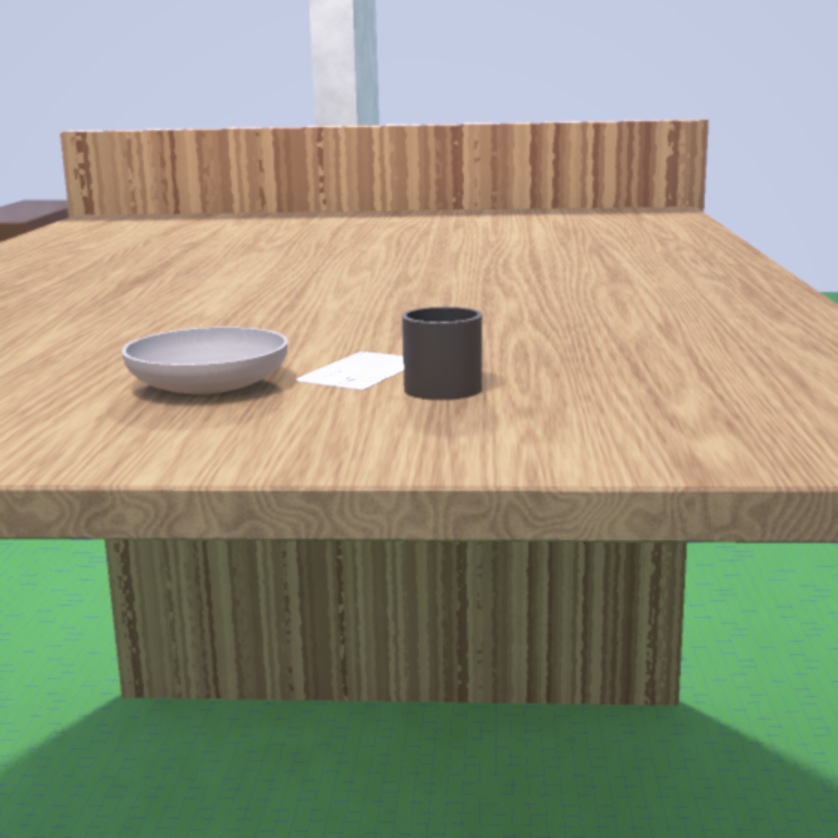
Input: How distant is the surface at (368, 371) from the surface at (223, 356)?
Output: About 10.3 cm
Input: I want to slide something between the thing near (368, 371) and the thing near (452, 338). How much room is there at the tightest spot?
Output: About 2.2 cm
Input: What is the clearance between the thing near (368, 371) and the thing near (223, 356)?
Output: About 1.6 cm
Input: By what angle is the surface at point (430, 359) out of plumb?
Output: About 0 degrees
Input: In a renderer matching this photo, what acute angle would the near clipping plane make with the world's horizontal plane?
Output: About 73 degrees
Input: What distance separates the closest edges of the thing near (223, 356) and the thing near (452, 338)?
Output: About 7.7 cm
